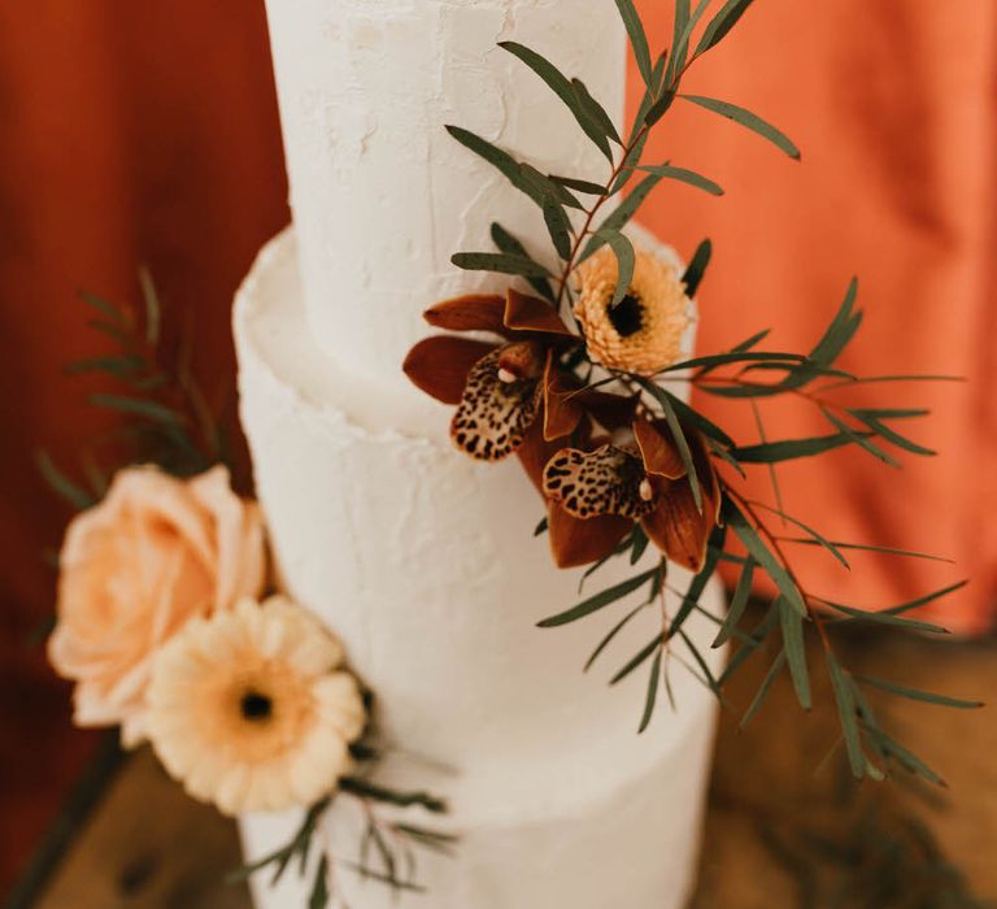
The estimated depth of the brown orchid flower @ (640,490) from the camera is 64.0 centimetres.
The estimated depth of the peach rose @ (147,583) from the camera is 78.5 centimetres.
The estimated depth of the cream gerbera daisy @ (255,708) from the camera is 76.4 centimetres.
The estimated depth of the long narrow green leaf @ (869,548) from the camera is 62.0 centimetres.
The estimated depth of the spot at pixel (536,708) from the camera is 77.2 centimetres.
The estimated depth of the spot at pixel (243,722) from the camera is 76.2 centimetres.
